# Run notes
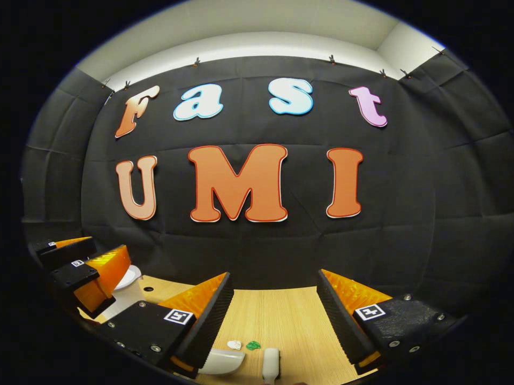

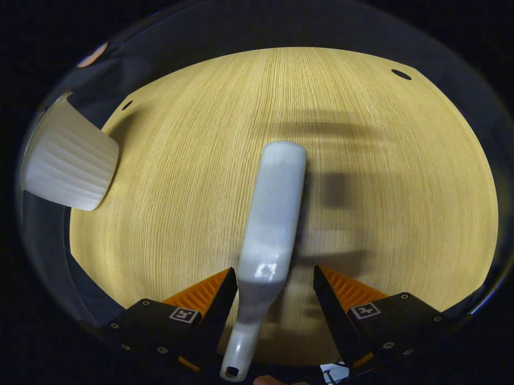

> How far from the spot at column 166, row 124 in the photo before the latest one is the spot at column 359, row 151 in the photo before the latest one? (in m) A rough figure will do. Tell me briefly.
Just about 0.76 m.
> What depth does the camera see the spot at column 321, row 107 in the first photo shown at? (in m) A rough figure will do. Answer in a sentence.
The depth is 0.54 m.
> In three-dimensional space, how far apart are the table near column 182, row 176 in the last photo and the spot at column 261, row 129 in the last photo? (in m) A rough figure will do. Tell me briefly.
Around 0.12 m.
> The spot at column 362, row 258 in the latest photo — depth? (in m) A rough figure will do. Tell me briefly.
0.12 m from the camera.
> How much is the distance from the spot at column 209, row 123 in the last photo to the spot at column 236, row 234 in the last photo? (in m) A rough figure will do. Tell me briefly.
About 0.18 m apart.
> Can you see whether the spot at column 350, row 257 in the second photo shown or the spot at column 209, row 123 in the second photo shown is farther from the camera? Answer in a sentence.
That would be the spot at column 209, row 123 in the second photo shown.
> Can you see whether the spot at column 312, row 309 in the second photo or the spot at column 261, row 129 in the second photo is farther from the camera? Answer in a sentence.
My answer is the spot at column 261, row 129 in the second photo.
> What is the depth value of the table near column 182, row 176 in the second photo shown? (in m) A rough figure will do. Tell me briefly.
About 0.20 m.
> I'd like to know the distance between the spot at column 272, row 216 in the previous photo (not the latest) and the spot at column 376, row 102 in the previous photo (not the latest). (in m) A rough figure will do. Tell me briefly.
roughly 0.74 m
